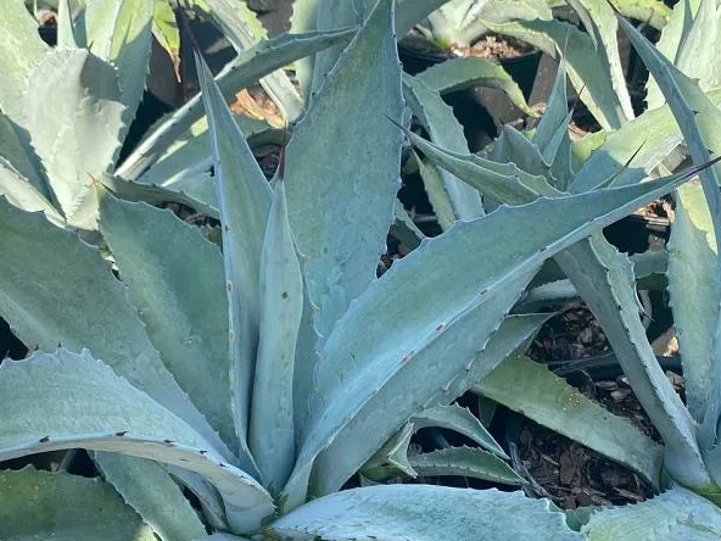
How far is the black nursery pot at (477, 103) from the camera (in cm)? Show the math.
Endpoints: (400, 58), (539, 58)
True span ≈ 33.1 cm
Apparent span = 539 - 400 = 139 px
Focal length ≈ 840 px
Depth = focal length * true span / apparent span = 840 * 33.1 / 139 = 200.0 cm
